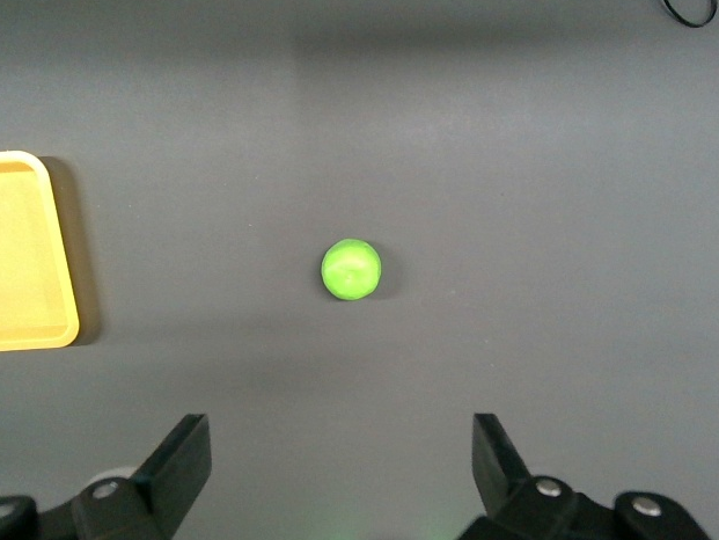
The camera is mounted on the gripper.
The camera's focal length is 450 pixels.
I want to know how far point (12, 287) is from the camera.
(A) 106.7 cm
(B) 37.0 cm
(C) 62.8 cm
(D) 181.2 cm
C
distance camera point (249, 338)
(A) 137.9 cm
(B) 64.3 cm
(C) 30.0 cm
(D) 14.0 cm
B
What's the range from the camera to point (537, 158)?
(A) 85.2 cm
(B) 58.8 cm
B
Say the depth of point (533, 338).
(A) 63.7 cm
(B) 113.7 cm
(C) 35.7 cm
A
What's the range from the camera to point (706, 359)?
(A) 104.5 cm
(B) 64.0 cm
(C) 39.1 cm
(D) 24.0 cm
B
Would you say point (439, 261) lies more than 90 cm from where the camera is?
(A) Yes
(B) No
B
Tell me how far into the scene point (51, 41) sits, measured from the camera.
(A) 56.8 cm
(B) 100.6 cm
A
